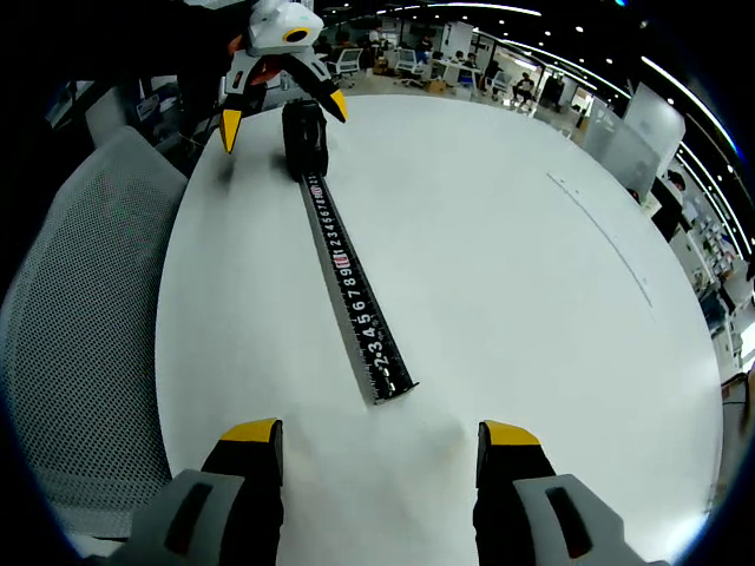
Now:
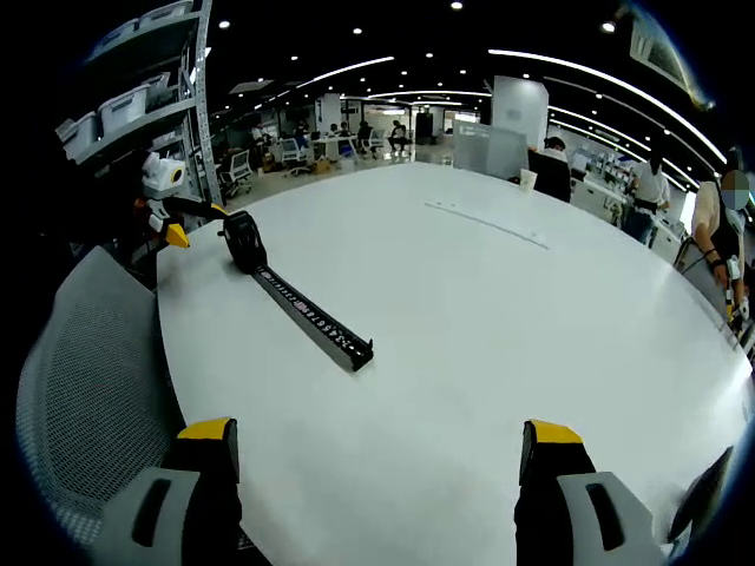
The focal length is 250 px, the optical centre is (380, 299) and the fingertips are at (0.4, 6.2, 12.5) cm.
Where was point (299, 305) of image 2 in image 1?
[338, 259]
